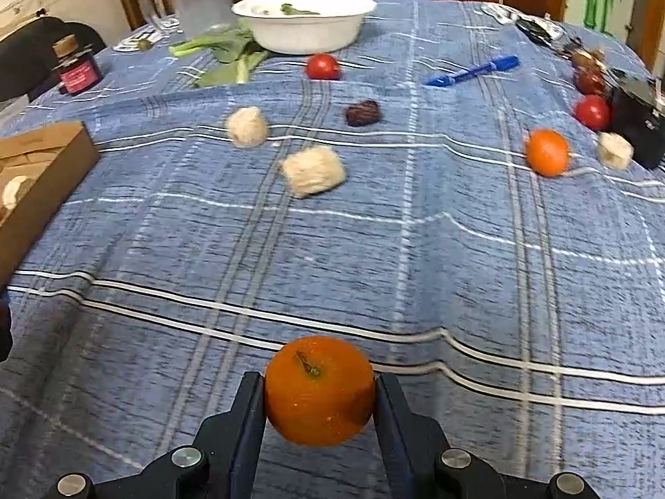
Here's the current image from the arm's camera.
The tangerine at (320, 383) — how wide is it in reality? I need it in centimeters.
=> 3.2 centimetres
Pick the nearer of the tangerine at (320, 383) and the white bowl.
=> the tangerine
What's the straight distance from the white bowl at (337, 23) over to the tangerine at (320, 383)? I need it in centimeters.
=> 34.9 centimetres
